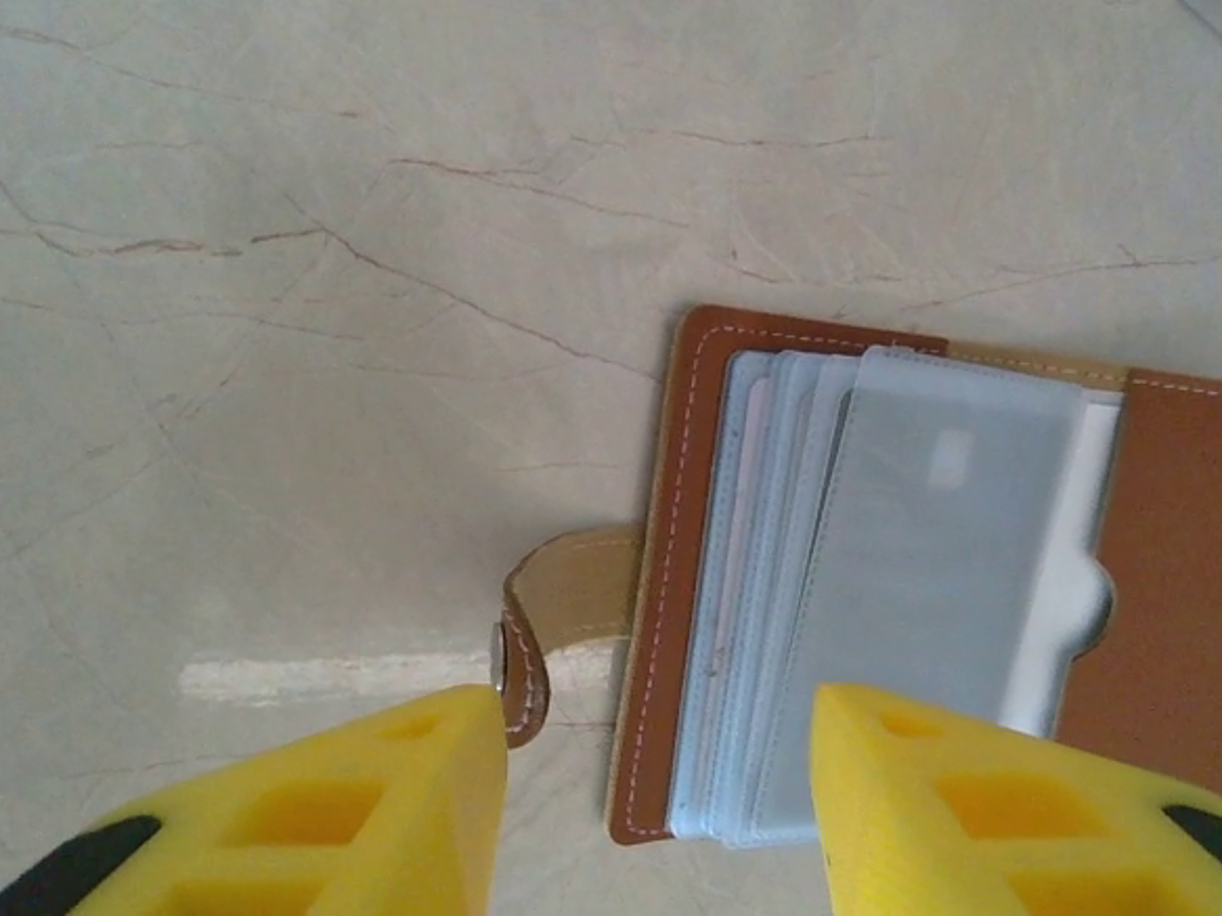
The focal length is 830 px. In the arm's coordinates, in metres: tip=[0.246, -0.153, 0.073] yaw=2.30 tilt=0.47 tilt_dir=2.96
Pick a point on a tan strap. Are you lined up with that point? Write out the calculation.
Tan strap: at (571, 590)
Where the gripper would land: (535, 567)
Error right in the picture ≈ 0.007 m
Error up in the picture ≈ -0.005 m
Picture right, in the arm's axes = (cos(yaw), sin(yaw)) = (cos(2.30), sin(2.30)) = (-0.666, 0.746)
Picture up, in the arm's axes = (-sin(yaw), cos(yaw)) = (-0.746, -0.666)
Move = error right · picture right + error up · picture up = 0.007 · (-0.666, 0.746) + (-0.005) · (-0.746, -0.666) = (-0.001, 0.009) m
Goal = tip + move = (0.246, -0.153) + (-0.001, 0.009) = (0.245, -0.144) m
Distance to move = √((-0.001)² + 0.009²) = 0.009 m
Lined up (within 0.02 m)? 0.009 < 0.02, so yes
